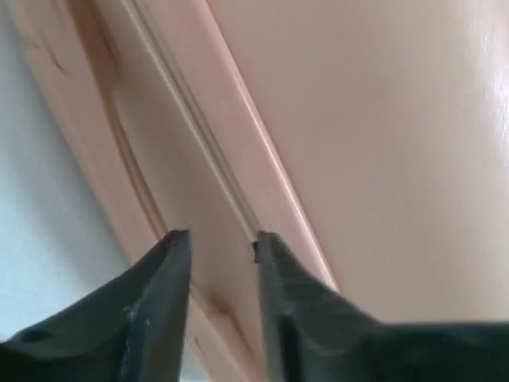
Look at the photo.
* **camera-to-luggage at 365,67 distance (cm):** 16.3
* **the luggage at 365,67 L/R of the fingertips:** right
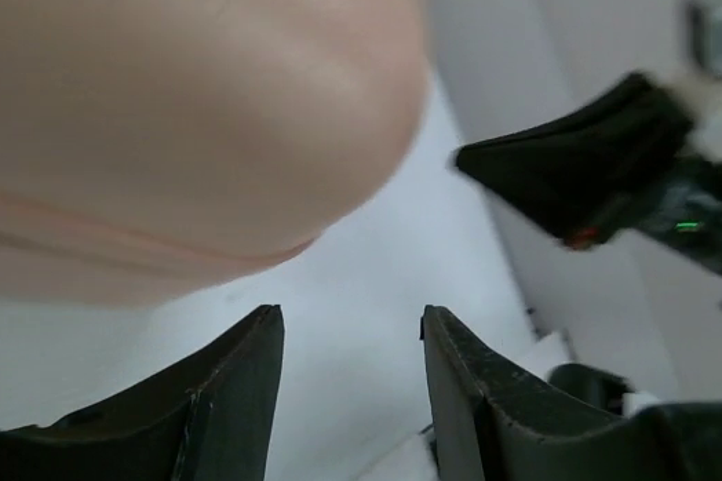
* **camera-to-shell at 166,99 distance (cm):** 15.3
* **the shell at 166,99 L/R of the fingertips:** left
